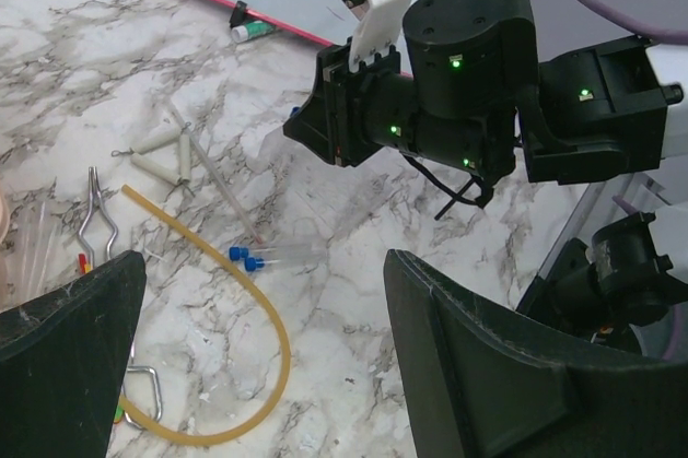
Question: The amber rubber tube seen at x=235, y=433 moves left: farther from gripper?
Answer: yes

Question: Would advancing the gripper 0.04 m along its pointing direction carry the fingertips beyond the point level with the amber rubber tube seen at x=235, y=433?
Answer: yes

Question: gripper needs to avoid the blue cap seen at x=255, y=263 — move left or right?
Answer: right

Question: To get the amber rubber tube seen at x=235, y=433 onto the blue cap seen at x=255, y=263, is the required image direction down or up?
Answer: up

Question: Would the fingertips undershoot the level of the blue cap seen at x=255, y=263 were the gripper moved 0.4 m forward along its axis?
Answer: no

